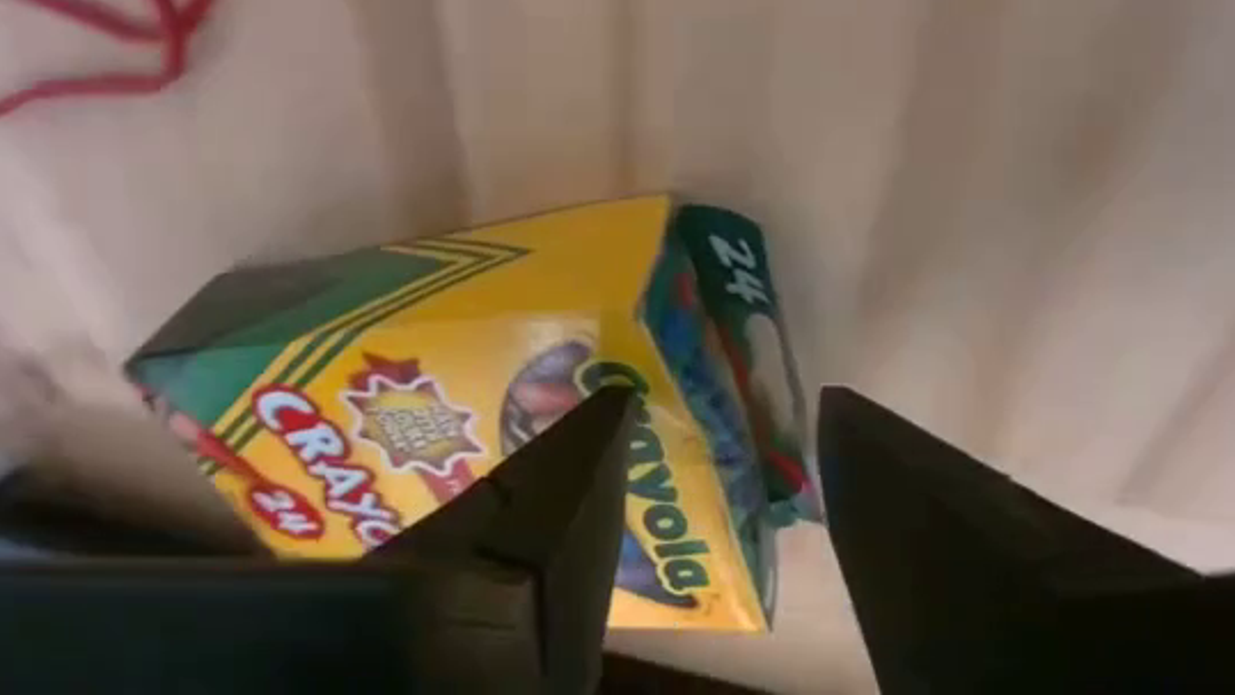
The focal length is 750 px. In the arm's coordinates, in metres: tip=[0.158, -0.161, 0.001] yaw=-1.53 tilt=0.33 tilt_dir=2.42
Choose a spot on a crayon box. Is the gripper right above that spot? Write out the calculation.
Crayon box: at (491, 432)
Where the gripper would land: (738, 411)
Gap right in the picture ≈ -0.034 m
Gap up in the picture ≈ -0.001 m
Picture right, in the arm's axes = (cos(yaw), sin(yaw)) = (cos(-1.53), sin(-1.53)) = (0.041, -0.999)
Picture up, in the arm's axes = (-sin(yaw), cos(yaw)) = (0.999, 0.041)
Move = gap right × picture right + gap up × picture up = -0.034 × (0.041, -0.999) + (-0.001) × (0.999, 0.041) = (-0.002, 0.034) m
Goal = tip + move = (0.158, -0.161) + (-0.002, 0.034) = (0.156, -0.127) m
Length of the move = √((-0.002)² + 0.034²) = 0.034 m
Lined up (within 0.02 m)? 0.034 ≥ 0.02, so no
